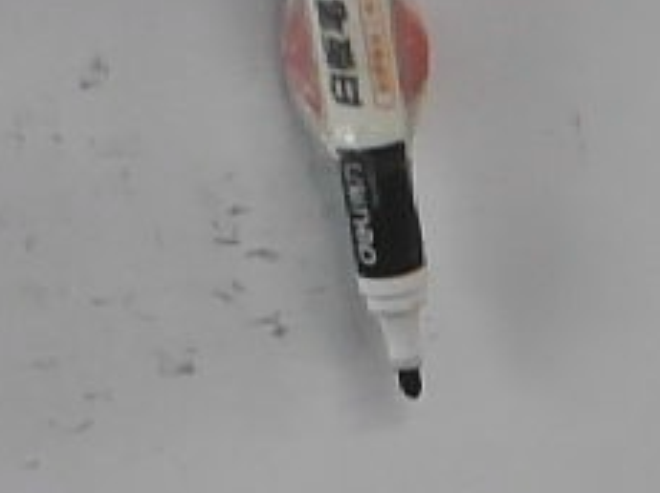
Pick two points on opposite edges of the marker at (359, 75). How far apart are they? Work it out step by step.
Actual span ≈ 2.7 cm
Endpoints: (292, 83), (426, 69)
Apparent span = √((426 − 292)² + (83 − 69)²) = 135 px
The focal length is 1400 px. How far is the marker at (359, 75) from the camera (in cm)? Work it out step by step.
Distance from the camera = focal length × actual span / apparent span = 1400 × 2.7 / 135 = 28.0 cm
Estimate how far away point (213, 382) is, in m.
0.32
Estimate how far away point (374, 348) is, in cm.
32.1
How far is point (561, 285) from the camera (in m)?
0.32
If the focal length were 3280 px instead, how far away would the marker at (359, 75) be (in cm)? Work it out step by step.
Distance from the camera = focal length × actual span / apparent span = 3280 × 2.7 / 135 = 65.6 cm
